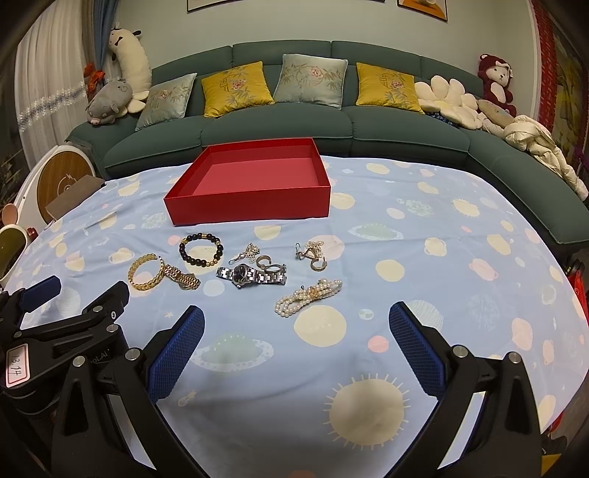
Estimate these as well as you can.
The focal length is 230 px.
Relative to the camera, the table at column 460, row 276 sits at a depth of 22.3 centimeters.
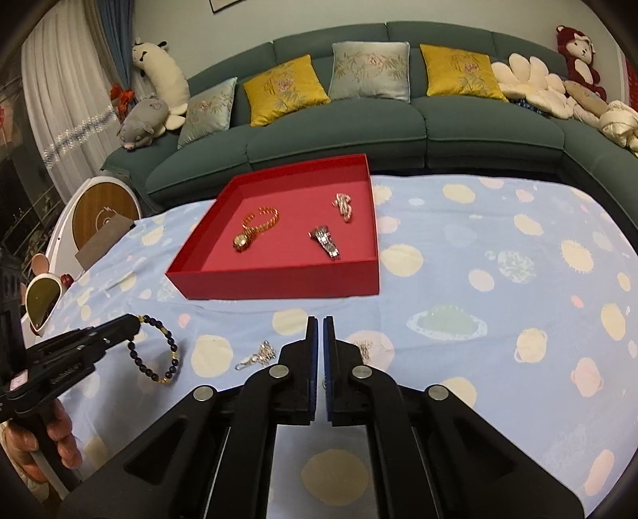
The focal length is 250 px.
Relative to the camera, the spot at pixel column 312, row 201 sits at a depth of 38.0 centimeters.
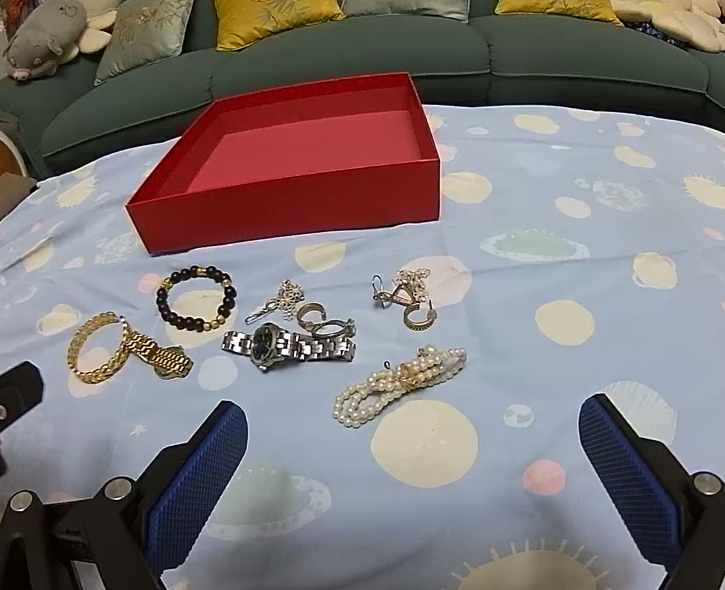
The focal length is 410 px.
Relative to the camera, the empty red box at column 304, row 149 sits at a depth of 40.0 centimeters.
